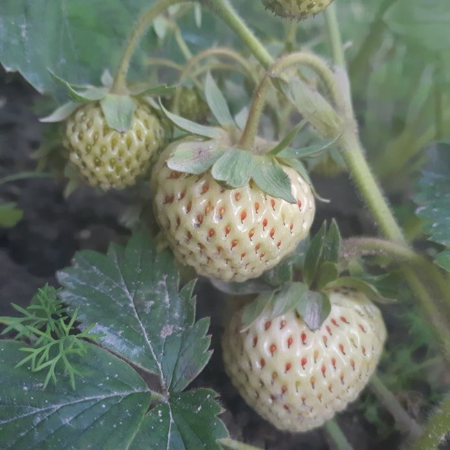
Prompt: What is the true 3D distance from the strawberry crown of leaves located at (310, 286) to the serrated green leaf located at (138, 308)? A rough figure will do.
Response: Around 4 cm.

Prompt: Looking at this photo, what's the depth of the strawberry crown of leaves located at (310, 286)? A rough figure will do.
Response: Looks like 16 cm.

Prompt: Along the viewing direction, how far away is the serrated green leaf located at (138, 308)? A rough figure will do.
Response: Depth: 15 cm.

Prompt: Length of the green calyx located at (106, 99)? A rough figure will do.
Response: 3 cm or so.

